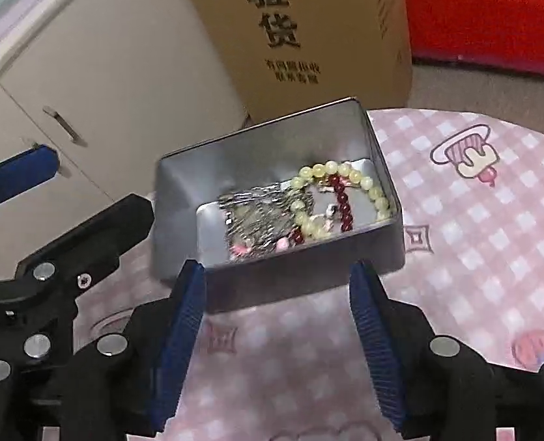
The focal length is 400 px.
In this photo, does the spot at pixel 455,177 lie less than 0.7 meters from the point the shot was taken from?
yep
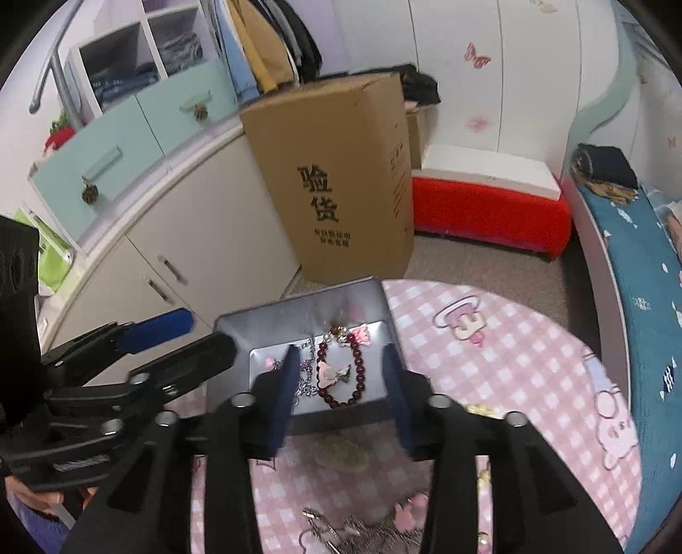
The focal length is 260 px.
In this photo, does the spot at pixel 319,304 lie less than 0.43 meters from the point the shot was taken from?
yep
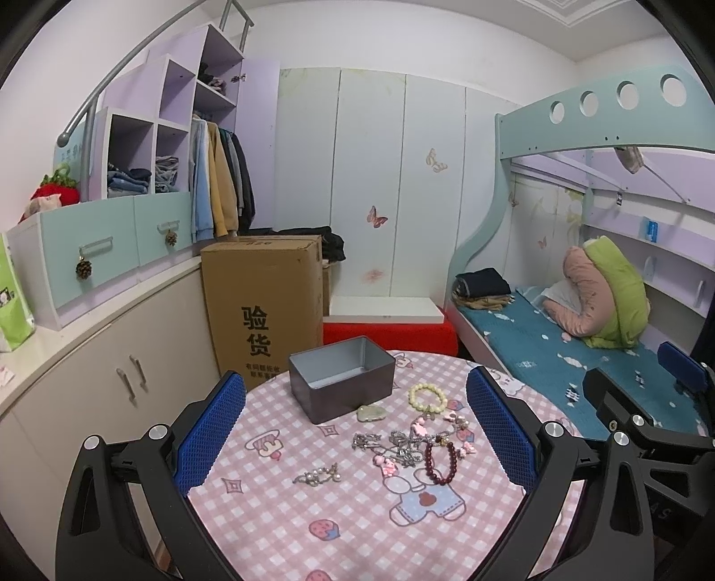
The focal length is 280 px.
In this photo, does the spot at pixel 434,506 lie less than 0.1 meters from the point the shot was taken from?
nope
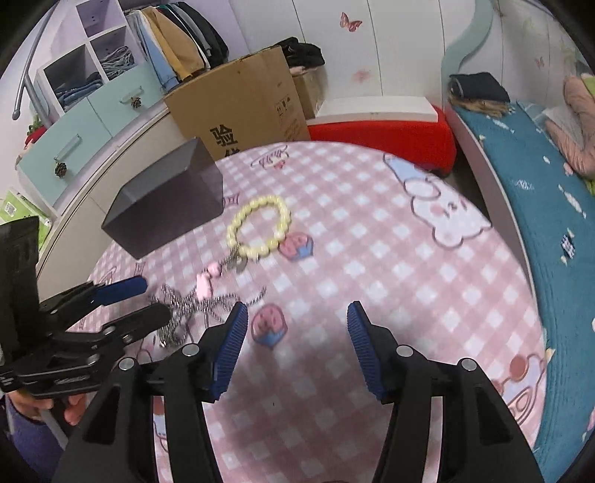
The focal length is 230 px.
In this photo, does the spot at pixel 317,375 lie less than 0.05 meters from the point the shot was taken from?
nope
